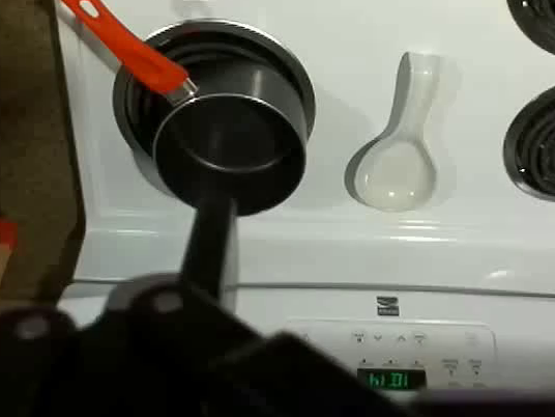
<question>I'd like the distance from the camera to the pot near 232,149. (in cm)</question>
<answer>About 85.7 centimeters.</answer>
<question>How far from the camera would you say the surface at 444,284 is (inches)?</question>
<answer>About 37.4 inches.</answer>
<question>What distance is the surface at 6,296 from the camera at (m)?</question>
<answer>About 1.099 meters.</answer>
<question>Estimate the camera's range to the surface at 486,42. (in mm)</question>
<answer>About 820 millimeters.</answer>
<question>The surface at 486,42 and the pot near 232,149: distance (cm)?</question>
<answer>About 30.7 centimeters.</answer>
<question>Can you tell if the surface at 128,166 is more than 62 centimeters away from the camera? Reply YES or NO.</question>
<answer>YES.</answer>
